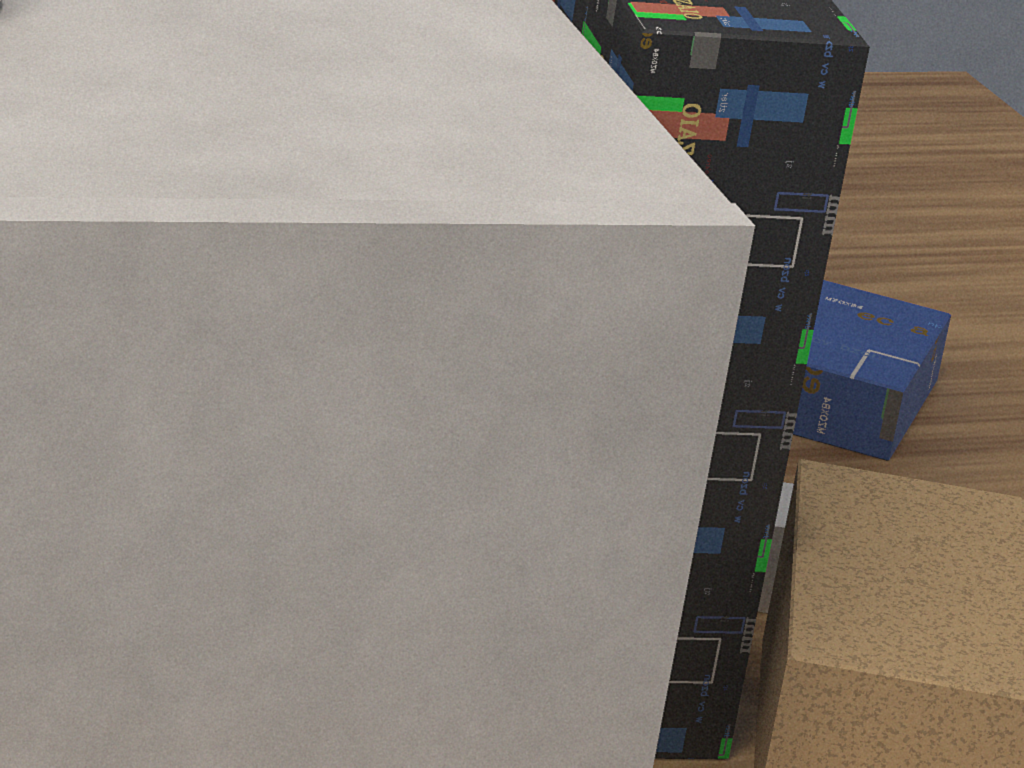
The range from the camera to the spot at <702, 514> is 99 cm.
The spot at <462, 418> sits 83 cm from the camera.
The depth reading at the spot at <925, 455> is 122 cm.
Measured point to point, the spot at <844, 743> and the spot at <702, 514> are 7 cm apart.
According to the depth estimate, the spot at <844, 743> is 97 cm from the camera.
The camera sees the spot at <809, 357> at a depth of 122 cm.
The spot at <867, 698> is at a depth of 96 cm.
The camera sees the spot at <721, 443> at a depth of 98 cm.
